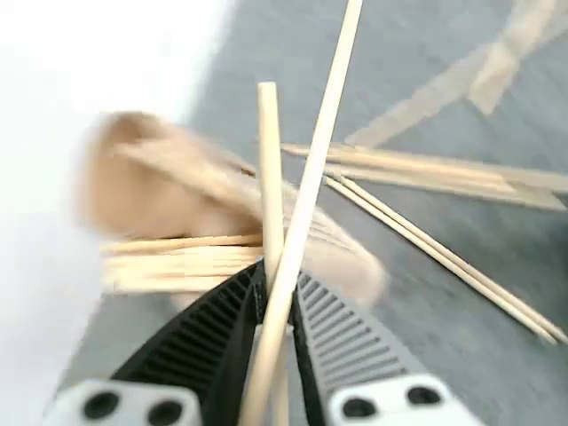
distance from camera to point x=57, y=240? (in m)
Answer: 0.413 meters or so.
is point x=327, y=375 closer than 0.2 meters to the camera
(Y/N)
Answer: Y
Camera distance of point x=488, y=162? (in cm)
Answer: Around 29.8 centimeters.
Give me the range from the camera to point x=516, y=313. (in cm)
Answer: Point x=516, y=313 sits about 27.5 centimeters away.
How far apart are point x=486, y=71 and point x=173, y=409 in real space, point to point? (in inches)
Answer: Looks like 12.8 inches.
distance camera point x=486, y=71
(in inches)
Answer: The camera is 12.1 inches from point x=486, y=71.
